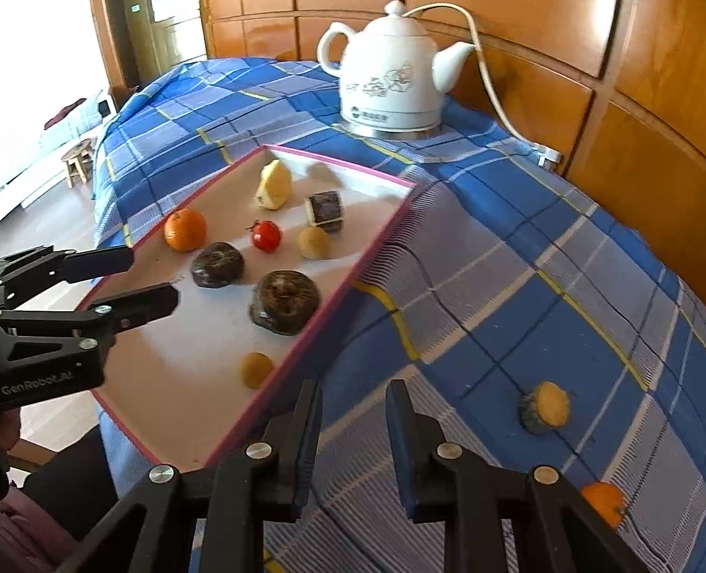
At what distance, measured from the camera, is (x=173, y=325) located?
0.23 meters

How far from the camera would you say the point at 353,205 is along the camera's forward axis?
310 millimetres

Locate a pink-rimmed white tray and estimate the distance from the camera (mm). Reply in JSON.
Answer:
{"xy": [295, 352], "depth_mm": 186}

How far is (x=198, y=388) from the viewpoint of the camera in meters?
0.20

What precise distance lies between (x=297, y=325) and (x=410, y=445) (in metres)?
0.14

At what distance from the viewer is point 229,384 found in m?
0.20

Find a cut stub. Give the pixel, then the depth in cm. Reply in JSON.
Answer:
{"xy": [544, 406], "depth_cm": 17.2}

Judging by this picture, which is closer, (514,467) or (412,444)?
(412,444)

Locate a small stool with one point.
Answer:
[76,158]

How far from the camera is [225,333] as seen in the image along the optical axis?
0.22 metres

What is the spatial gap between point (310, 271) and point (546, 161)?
1.271 ft

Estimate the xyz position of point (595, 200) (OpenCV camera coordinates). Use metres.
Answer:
(0.363, -0.134, 0.375)

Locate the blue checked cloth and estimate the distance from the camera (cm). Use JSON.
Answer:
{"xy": [570, 303], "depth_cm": 25.0}

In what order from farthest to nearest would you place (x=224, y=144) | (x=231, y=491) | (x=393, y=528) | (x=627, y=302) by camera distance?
(x=224, y=144) > (x=627, y=302) > (x=393, y=528) > (x=231, y=491)

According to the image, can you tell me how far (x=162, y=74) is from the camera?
286.7 centimetres

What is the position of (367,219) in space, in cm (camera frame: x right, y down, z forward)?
(1.4, -6.2, 29.6)

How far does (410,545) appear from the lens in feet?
0.46

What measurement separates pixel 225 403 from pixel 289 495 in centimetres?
14.8

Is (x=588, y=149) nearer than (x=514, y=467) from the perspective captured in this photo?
No

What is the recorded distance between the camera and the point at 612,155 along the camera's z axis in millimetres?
316

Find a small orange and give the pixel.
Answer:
(604, 503)

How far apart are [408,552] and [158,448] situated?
17.1cm
